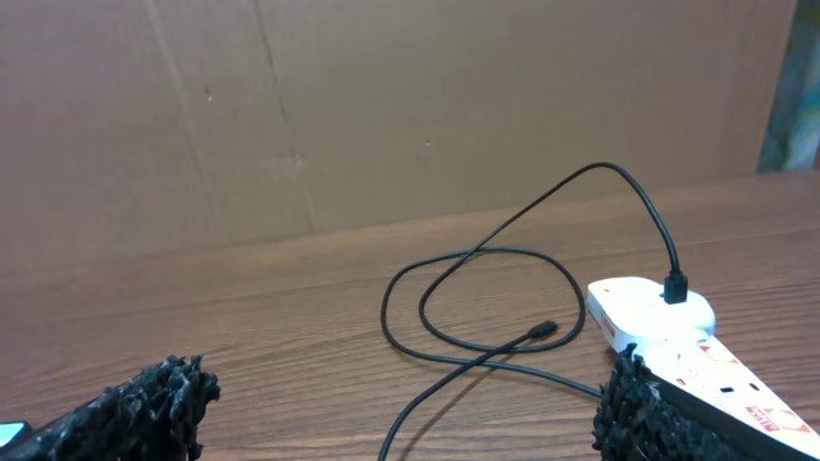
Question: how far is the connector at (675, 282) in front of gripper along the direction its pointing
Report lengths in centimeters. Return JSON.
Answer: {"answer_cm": 17.1}

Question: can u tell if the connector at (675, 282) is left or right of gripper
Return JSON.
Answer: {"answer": "right"}

